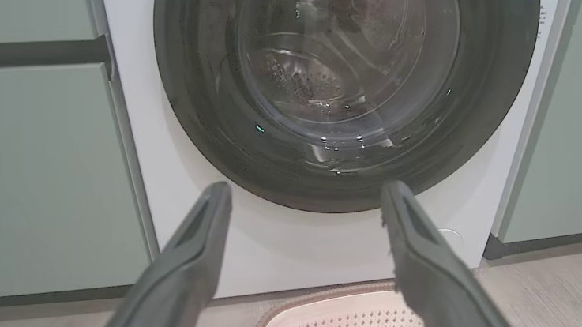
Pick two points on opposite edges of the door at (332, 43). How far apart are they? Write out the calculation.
Physical size ≈ 48.1 cm
Opposite edges: (155, 43), (535, 43)
Size in pixels = 535 - 155 = 380 px
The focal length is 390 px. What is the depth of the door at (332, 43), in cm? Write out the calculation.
Distance = focal length × physical size / size in pixels = 390 × 48.1 / 380 = 49.4 cm
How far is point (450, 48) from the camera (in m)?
0.551
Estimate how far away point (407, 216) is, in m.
0.092
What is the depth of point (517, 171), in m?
0.708
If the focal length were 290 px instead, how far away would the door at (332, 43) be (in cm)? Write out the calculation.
Distance = focal length × physical size / size in pixels = 290 × 48.1 / 380 = 36.7 cm
